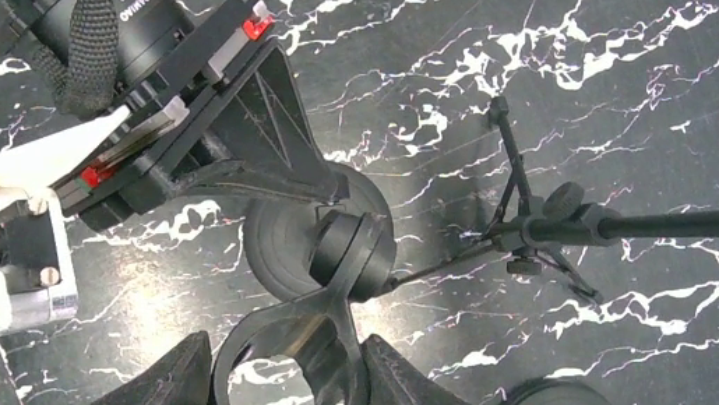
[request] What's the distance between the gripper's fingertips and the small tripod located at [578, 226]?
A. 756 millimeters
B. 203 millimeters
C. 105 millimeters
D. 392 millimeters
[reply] B
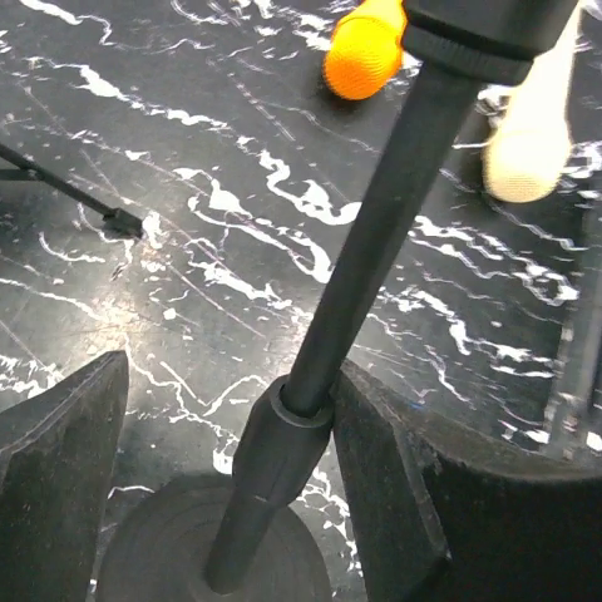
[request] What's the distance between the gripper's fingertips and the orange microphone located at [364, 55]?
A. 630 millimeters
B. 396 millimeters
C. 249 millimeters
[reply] C
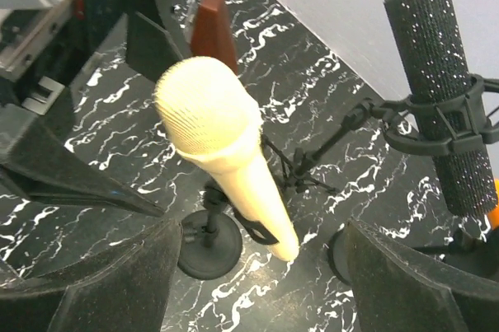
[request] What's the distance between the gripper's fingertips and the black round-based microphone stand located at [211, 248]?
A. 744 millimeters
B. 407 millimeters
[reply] B
